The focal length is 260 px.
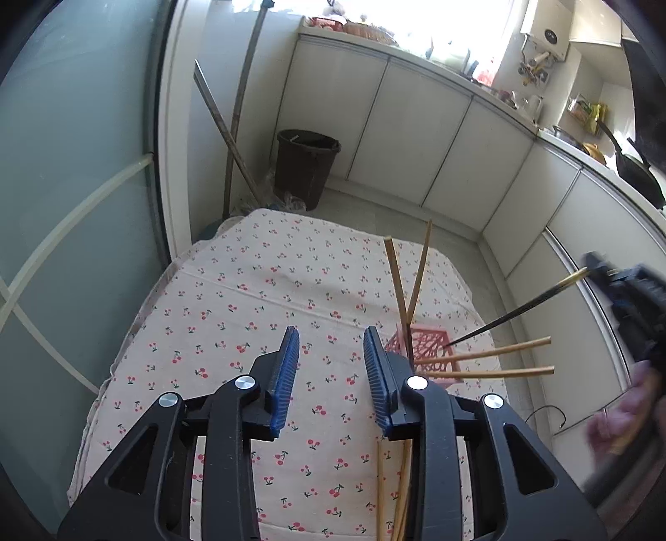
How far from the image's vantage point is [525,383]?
703 millimetres

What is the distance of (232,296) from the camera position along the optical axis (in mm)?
369

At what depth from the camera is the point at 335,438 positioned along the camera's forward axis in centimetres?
26.2

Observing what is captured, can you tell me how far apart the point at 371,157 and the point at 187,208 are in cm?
93.5

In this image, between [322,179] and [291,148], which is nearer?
[291,148]

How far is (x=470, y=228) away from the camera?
4.180 ft

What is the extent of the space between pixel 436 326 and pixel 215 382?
1.196 feet

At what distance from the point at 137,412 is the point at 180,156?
0.362 meters

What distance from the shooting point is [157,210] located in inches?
12.49

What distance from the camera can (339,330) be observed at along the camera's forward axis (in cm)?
38.1

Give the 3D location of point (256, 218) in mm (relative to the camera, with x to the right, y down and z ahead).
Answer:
(-163, -114, 525)

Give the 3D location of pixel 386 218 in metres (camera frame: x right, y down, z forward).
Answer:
(0.264, -0.263, 1.226)

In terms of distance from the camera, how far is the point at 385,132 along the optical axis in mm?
1014

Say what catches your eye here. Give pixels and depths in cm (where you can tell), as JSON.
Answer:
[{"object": "black chopstick", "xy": [518, 311]}, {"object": "cloth", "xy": [250, 333], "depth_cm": 33.5}, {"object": "dark bin", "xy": [308, 167], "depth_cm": 90.0}, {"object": "pink lattice basket", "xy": [431, 354]}]

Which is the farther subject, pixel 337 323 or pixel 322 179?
pixel 322 179

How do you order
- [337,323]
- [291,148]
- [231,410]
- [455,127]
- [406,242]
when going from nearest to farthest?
1. [231,410]
2. [337,323]
3. [406,242]
4. [291,148]
5. [455,127]

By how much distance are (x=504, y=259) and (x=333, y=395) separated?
112.3 centimetres

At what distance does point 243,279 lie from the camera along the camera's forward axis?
40.0 cm
